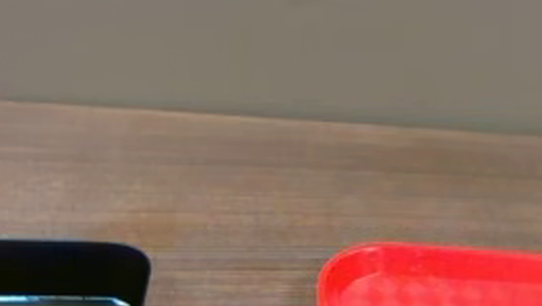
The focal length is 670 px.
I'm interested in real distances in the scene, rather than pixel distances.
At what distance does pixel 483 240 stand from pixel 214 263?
0.616ft

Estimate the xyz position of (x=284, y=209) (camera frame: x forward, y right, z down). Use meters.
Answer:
(0.480, 0.011, 0.041)

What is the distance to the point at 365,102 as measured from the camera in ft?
2.057

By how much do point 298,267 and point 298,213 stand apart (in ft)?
0.218

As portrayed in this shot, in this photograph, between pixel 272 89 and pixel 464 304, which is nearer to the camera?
pixel 464 304

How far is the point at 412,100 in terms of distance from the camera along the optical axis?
2.050 ft

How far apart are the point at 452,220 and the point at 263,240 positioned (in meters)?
0.143

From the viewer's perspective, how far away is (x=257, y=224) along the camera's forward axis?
0.461 metres

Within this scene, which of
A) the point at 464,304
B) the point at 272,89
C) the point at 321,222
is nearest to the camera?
the point at 464,304

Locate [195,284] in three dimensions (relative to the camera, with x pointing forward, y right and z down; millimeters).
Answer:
(399, -44, 78)

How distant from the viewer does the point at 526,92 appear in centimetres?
61.9

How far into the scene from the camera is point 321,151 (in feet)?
1.863

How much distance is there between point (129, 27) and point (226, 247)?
0.821 feet

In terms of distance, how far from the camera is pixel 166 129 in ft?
1.938

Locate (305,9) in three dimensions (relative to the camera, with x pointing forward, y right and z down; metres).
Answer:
(0.589, 0.031, -0.123)

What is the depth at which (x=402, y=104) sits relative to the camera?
627 mm

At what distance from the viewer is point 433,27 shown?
59.4 centimetres

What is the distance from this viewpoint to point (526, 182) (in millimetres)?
543

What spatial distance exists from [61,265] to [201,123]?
0.268 meters

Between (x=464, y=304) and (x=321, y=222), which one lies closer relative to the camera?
(x=464, y=304)

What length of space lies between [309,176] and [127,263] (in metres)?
0.205

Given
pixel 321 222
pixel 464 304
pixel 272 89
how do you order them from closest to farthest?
1. pixel 464 304
2. pixel 321 222
3. pixel 272 89
